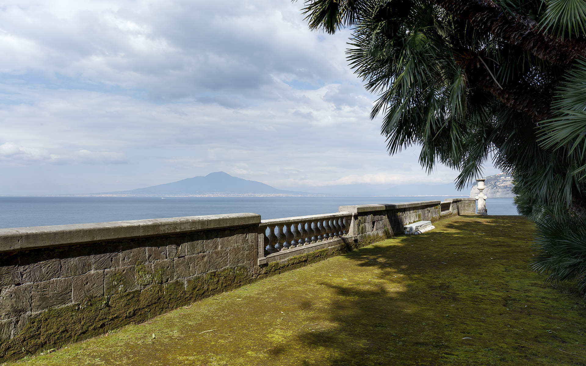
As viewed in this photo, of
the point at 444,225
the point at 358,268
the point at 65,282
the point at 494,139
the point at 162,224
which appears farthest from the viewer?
the point at 444,225

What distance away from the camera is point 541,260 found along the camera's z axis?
17.5 feet

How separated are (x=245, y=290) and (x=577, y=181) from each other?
5582 mm

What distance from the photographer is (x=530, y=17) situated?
18.0 ft

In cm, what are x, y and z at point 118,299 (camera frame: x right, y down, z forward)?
(-188, 126, 368)

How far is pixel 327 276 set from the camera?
6012 mm

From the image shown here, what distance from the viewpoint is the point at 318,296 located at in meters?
4.89

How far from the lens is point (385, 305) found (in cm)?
450

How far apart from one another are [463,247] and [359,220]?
2.93 metres

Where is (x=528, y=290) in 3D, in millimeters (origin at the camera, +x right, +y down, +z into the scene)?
(3535, 1622, 5117)

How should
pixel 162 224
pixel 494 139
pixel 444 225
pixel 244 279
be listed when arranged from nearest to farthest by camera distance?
pixel 162 224 < pixel 244 279 < pixel 494 139 < pixel 444 225

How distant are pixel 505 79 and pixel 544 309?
4054 mm

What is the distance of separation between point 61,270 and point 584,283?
6237mm

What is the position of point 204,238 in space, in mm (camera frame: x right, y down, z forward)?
(-1206, 767, 4664)

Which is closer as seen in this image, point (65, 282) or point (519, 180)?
point (65, 282)

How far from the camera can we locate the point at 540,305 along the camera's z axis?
446 centimetres

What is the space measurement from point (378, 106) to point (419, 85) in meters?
1.07

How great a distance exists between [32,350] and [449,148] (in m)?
8.19

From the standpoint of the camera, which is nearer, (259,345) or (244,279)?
(259,345)

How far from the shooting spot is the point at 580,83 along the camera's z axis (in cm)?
446

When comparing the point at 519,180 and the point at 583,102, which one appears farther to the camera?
the point at 519,180

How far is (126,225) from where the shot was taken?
12.2ft

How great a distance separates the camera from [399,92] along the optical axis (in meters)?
7.28
